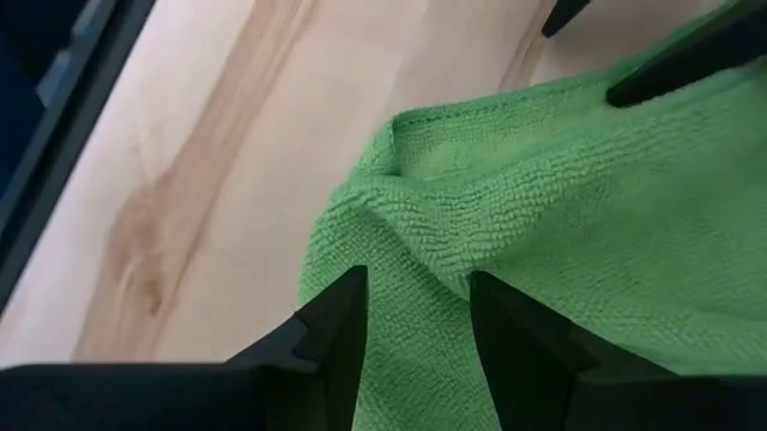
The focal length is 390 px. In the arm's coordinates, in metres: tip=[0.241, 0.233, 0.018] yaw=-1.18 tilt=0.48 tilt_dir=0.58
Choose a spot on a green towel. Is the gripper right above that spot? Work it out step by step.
Green towel: pixel (549, 189)
Spot straight below the gripper: (421, 280)
Error right in the image ≈ 0.037 m
Error up in the image ≈ 0.027 m
Image right, in the arm's axes = (cos(yaw), sin(yaw)) = (cos(-1.18), sin(-1.18)) = (0.381, -0.925)
Image up, in the arm's axes = (-sin(yaw), cos(yaw)) = (0.925, 0.381)
Move = error right × image right + error up × image up = 0.037 × (0.381, -0.925) + 0.027 × (0.925, 0.381) = (0.039, -0.024) m
New position = tip + move = (0.241, 0.233) + (0.039, -0.024) = (0.280, 0.209) m
Distance to move = √(0.039² + (-0.024)²) = 0.046 m
Lined up (within 0.02 m)? 0.046 ≥ 0.02, so no
